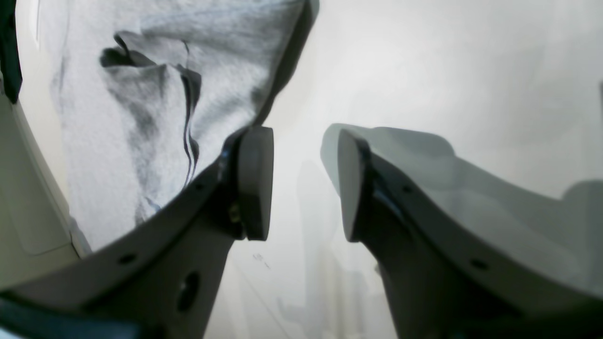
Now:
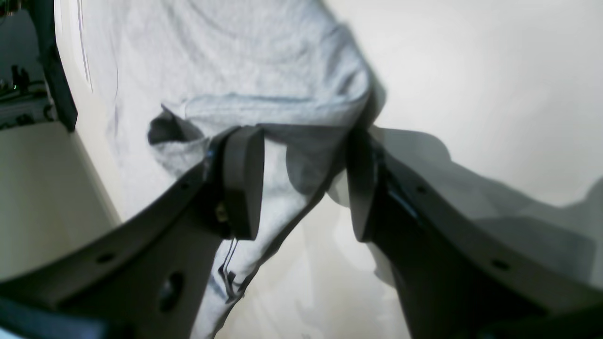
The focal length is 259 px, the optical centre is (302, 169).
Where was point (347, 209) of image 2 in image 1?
[290, 124]
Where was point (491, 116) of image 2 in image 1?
[395, 19]
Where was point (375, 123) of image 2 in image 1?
[312, 35]
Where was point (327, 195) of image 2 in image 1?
[273, 113]
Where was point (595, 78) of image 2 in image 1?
out of view
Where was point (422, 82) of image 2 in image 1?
out of view
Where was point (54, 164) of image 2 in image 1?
out of view
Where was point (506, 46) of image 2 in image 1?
out of view
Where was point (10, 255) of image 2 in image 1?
out of view
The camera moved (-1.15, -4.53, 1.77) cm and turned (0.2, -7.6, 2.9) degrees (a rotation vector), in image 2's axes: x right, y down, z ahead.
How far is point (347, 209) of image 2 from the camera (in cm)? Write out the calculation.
Same point in image 1: (290, 124)
Lens distortion: small
Corrected for the turn = (290, 124) rotated by (-0.2, 7.6, -2.9) degrees = (322, 125)
Shift in y = 125 − 209 = -84 px
Pixels from centre = 125 − 169 = -44 px
Depth = (focal length × move down − pixels from centre × move ahead) / shift = (259 × (-4.53) − (-44) × 1.77) / (-84) = (-1173.27 − (-77.88)) / (-84) = -1095.39 / (-84) = 13.0 cm
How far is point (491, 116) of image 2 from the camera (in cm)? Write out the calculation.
Same point in image 1: (395, 19)
Lens distortion: small
Corrected for the turn = (395, 19) rotated by (-0.2, 7.6, -2.9) degrees = (427, 6)
Shift in y = 6 − 116 = -110 px
Pixels from centre = 6 − 169 = -163 px
Depth = (focal length × move down − pixels from centre × move ahead) / shift = (259 × (-4.53) − (-163) × 1.77) / (-110) = (-1173.27 − (-288.51)) / (-110) = -884.76 / (-110) = 8.0 cm
